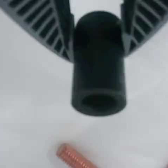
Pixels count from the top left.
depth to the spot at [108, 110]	10 centimetres
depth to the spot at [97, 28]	10 centimetres
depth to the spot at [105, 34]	10 centimetres
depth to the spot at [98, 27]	10 centimetres
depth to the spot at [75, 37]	10 centimetres
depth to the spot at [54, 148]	19 centimetres
